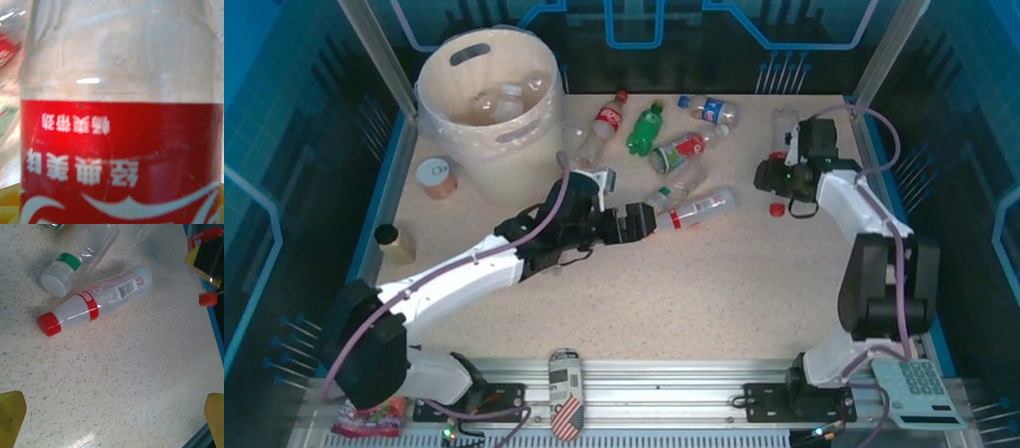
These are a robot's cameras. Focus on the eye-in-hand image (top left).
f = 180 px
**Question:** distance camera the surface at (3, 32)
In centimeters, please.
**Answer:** 20.8 centimeters

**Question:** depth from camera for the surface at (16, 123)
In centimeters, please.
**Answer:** 23.0 centimeters

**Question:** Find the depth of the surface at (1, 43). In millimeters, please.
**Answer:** 207 millimeters

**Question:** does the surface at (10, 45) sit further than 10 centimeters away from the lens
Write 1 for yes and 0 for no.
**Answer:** 1

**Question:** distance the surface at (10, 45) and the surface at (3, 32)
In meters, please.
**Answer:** 0.015 meters

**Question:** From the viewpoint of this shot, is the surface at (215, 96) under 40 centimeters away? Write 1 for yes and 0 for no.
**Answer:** 1

